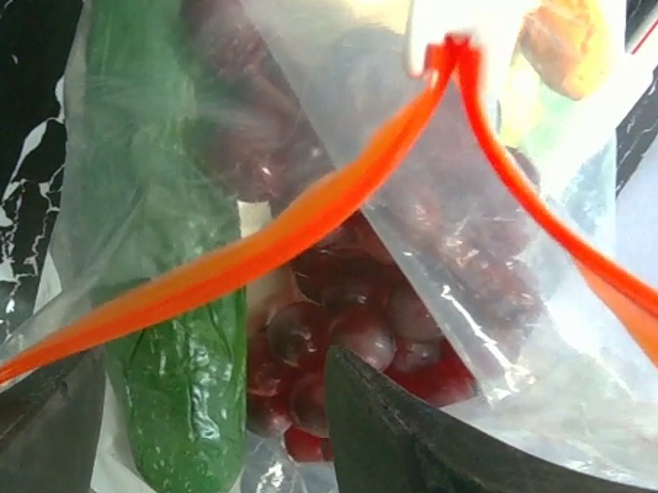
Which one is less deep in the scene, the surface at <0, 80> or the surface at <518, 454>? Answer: The surface at <518, 454>
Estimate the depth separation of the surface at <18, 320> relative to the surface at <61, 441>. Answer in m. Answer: 0.108 metres
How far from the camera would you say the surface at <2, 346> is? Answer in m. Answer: 0.206 metres
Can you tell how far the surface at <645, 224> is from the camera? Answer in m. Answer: 0.679 metres
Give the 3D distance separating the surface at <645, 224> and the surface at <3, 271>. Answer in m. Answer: 0.635 metres
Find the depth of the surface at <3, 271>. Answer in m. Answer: 0.200 metres
